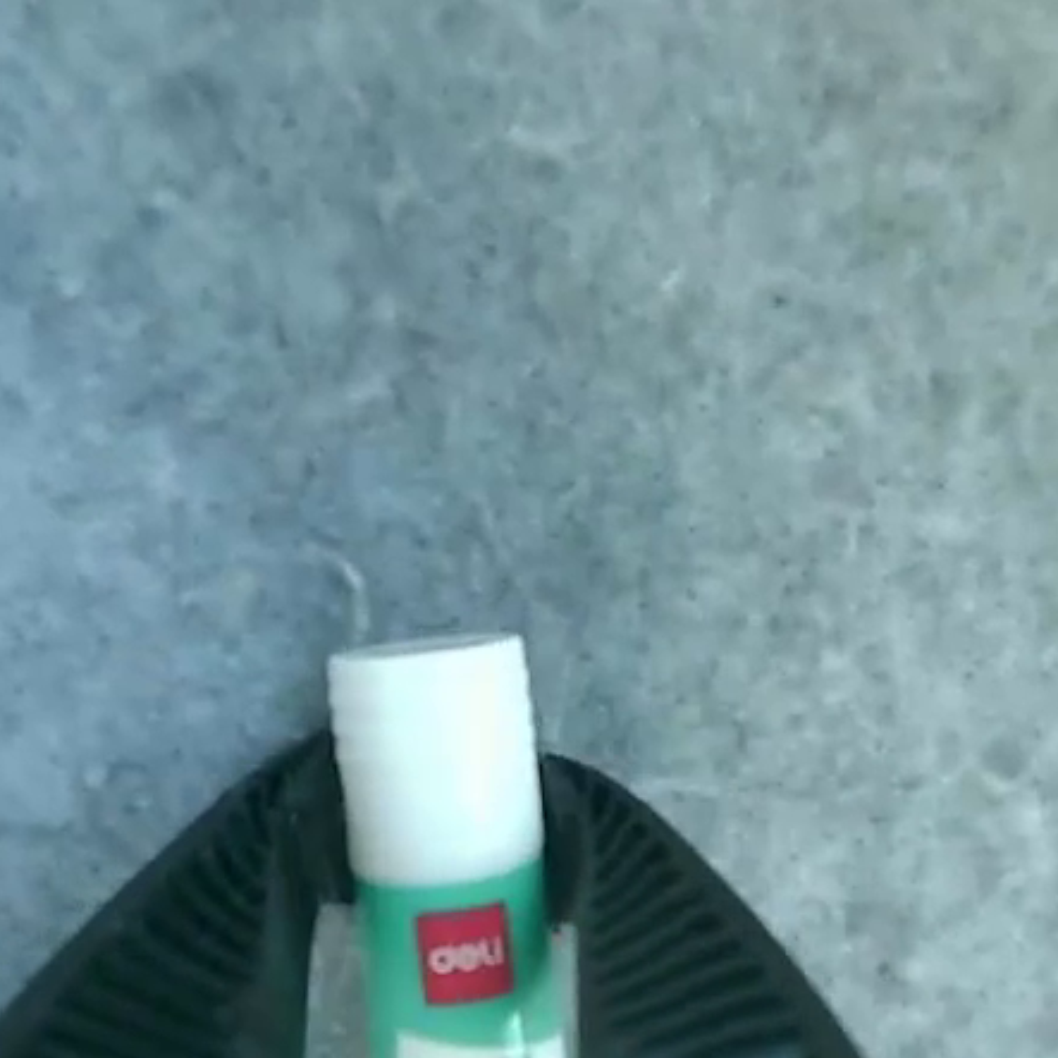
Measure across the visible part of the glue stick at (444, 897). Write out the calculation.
Real size ≈ 2.0 cm
Edges: (360, 907), (543, 887)
Size in the image = sqrt((543 - 360)^2 + (907 - 887)^2) = 184 px
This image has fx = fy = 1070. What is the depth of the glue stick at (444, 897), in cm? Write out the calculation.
Distance from the camera = focal length * real size / size in the image = 1070 * 2.0 / 184 = 11.6 cm
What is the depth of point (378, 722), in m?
0.12
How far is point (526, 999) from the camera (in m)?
0.12
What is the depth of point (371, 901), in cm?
11.9
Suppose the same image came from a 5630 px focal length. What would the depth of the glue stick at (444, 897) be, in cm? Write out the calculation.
Distance from the camera = focal length * real size / size in the image = 5630 * 2.0 / 184 = 61.2 cm
